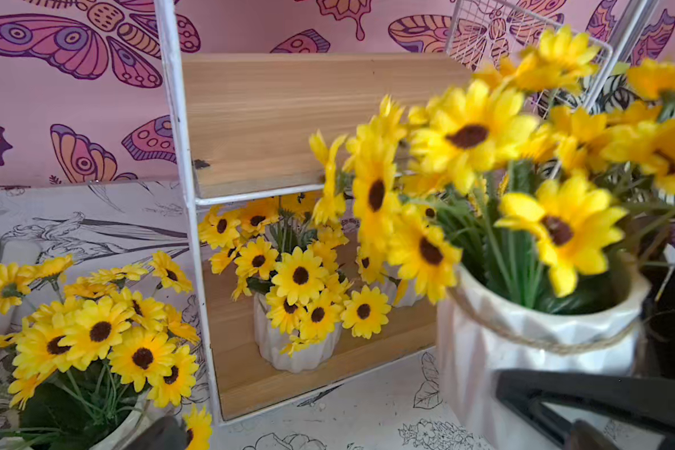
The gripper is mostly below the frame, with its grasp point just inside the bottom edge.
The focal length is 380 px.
The sunflower pot near column 493, row 335 is located 8 centimeters from the end effector's fingertips.
